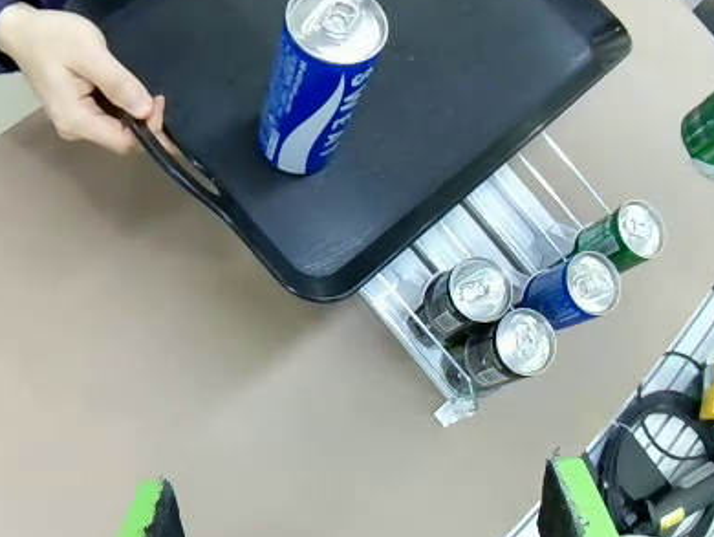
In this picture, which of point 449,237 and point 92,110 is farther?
point 449,237

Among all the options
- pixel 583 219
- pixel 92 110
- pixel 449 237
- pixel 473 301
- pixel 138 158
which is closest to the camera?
pixel 92 110

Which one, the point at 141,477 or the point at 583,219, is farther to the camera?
the point at 583,219

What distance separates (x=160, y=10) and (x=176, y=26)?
23 mm

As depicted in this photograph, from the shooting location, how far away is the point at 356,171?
0.51 meters

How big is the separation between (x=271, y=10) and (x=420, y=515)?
458mm

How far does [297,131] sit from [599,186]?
0.41 metres

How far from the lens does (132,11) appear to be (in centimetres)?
49.9

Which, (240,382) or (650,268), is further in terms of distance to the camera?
(650,268)

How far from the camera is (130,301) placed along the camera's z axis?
553 mm

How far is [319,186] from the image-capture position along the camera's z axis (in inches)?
19.69

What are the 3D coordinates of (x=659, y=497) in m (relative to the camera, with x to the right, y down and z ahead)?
(0.397, 0.289, 0.763)

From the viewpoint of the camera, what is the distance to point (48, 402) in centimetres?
51.1

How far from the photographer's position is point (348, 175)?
50.9cm

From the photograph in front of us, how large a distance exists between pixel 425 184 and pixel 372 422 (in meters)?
0.21

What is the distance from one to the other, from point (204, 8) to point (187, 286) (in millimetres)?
241

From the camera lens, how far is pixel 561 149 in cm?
71.1

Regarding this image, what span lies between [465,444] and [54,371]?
0.37 metres

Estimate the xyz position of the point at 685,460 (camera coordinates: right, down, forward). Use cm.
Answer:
(45.2, 25.4, 80.3)

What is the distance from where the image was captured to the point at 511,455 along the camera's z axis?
1.960ft

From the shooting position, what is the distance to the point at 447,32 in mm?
570

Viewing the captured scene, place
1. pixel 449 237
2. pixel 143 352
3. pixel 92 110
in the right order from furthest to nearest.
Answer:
pixel 449 237 > pixel 143 352 > pixel 92 110

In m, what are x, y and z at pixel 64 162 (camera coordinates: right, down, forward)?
(-0.270, -0.102, 0.572)
